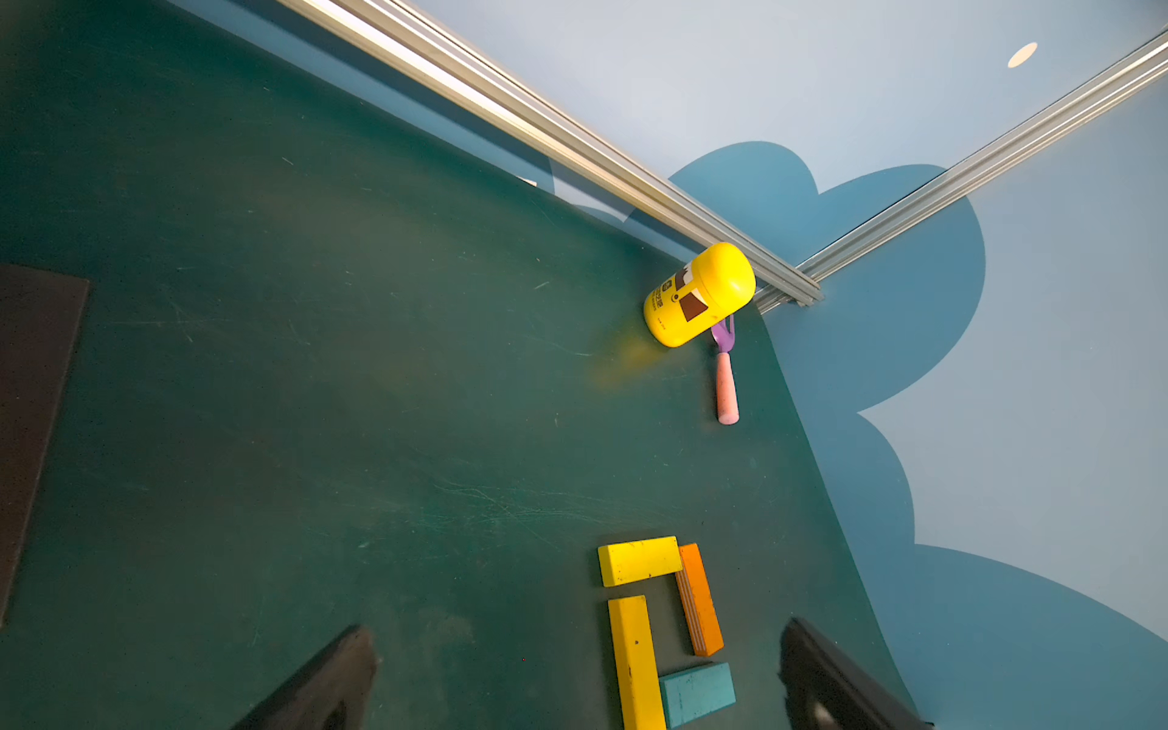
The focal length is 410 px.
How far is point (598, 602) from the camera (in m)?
0.31
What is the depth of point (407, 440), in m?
0.26
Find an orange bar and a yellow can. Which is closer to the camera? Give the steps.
Orange bar: at (691, 579), depth ≈ 36.5 cm
Yellow can: at (707, 290), depth ≈ 42.5 cm
Depths: 36.5 < 42.5
Closer: orange bar
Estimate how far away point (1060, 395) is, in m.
0.52
